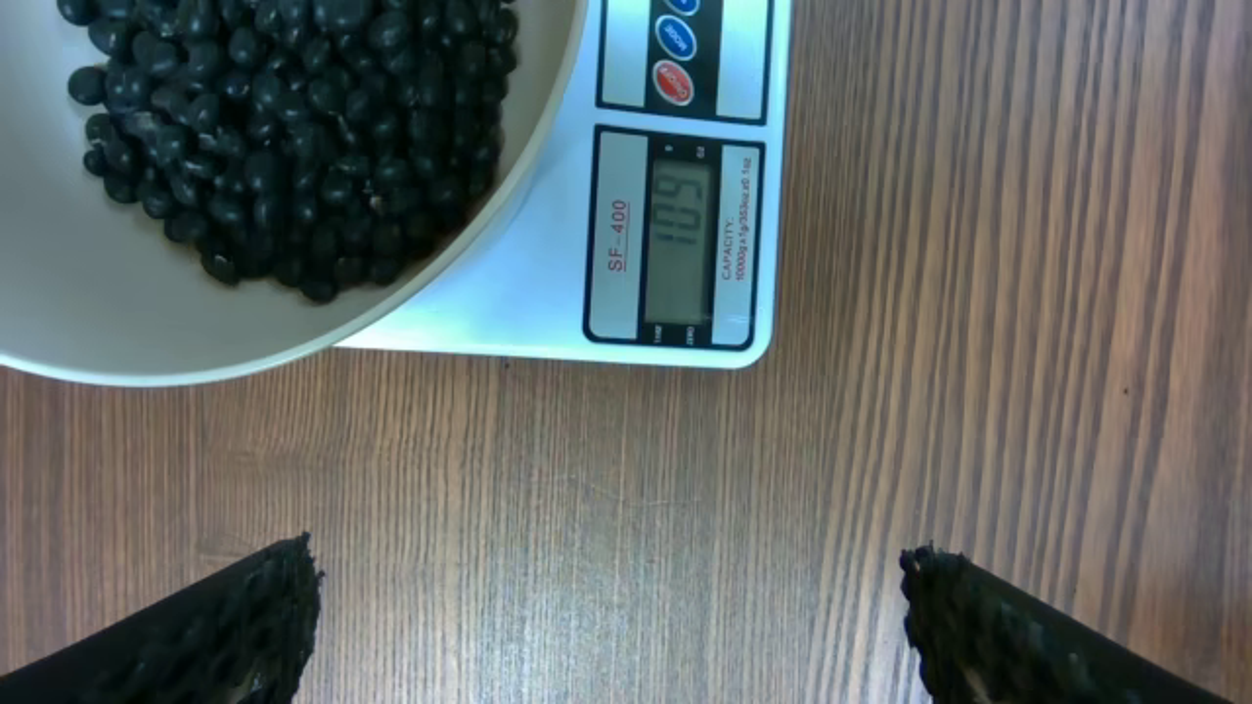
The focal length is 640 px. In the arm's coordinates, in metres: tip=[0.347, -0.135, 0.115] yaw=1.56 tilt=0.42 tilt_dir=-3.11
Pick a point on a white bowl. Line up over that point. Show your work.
White bowl: pixel (120, 319)
Spot straight below the gripper: (632, 438)
Offset right in the image ≈ -0.116 m
Offset up in the image ≈ 0.039 m
Image right, in the arm's axes = (cos(yaw), sin(yaw)) = (cos(1.56), sin(1.56)) = (0.011, 1.000)
Image up, in the arm's axes = (-sin(yaw), cos(yaw)) = (-1.000, 0.011)
Move = offset right × image right + offset up × image up = -0.116 × (0.011, 1.000) + 0.039 × (-1.000, 0.011) = (-0.040, -0.116) m
Target = tip + move = (0.347, -0.135) + (-0.040, -0.116) = (0.307, -0.251) m
Length of the move = √((-0.040)² + (-0.116)²) = 0.123 m
Already lined up (within 0.02 m)? 0.123 ≥ 0.02, so no
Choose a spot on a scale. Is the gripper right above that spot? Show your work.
Scale: pixel (623, 274)
Spot straight below the gripper: (632, 438)
Offset right in the image ≈ -0.003 m
Offset up in the image ≈ 0.055 m
Image right, in the arm's axes = (cos(yaw), sin(yaw)) = (cos(1.56), sin(1.56)) = (0.011, 1.000)
Image up, in the arm's axes = (-sin(yaw), cos(yaw)) = (-1.000, 0.011)
Move = offset right × image right + offset up × image up = -0.003 × (0.011, 1.000) + 0.055 × (-1.000, 0.011) = (-0.055, -0.002) m
Target = tip + move = (0.347, -0.135) + (-0.055, -0.002) = (0.292, -0.137) m
Length of the move = √((-0.055)² + (-0.002)²) = 0.055 m
Lined up (within 0.02 m)? 0.055 ≥ 0.02, so no
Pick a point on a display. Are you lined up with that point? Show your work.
Display: pixel (675, 304)
Spot straight below the gripper: (632, 438)
Offset right in the image ≈ 0.014 m
Offset up in the image ≈ 0.046 m
Image right, in the arm's axes = (cos(yaw), sin(yaw)) = (cos(1.56), sin(1.56)) = (0.011, 1.000)
Image up, in the arm's axes = (-sin(yaw), cos(yaw)) = (-1.000, 0.011)
Move = offset right × image right + offset up × image up = 0.014 × (0.011, 1.000) + 0.046 × (-1.000, 0.011) = (-0.046, 0.015) m
Target = tip + move = (0.347, -0.135) + (-0.046, 0.015) = (0.301, -0.120) m
Length of the move = √((-0.046)² + 0.015²) = 0.048 m
Lined up (within 0.02 m)? 0.048 ≥ 0.02, so no
